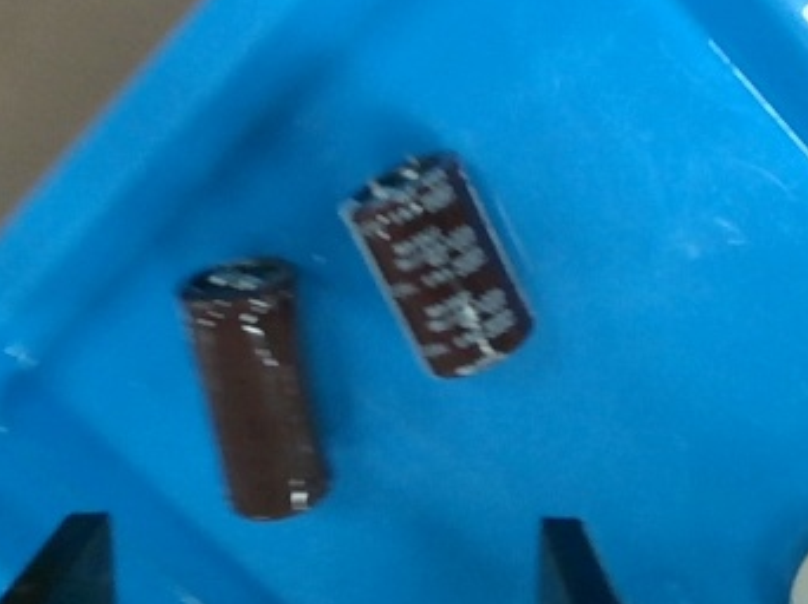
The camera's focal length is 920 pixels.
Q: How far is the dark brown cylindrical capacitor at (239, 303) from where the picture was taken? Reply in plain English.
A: It's about 21.4 cm away.
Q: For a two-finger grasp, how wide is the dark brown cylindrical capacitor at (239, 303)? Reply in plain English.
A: roughly 2.3 cm
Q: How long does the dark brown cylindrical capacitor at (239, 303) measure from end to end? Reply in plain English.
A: I'd say 6.6 cm.
